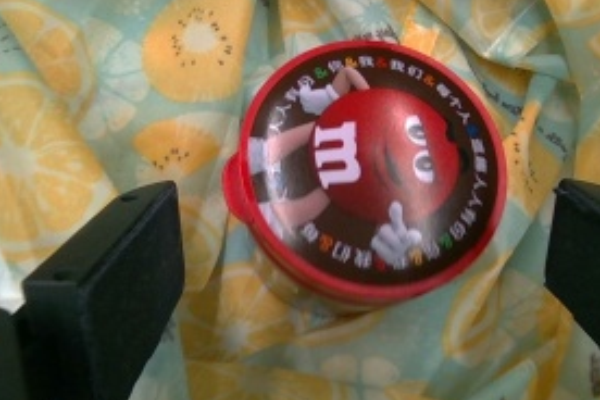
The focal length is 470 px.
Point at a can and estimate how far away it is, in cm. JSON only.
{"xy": [364, 181], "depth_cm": 10.6}
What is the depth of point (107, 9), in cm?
17.0
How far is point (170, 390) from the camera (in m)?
0.098
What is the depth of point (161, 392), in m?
0.096
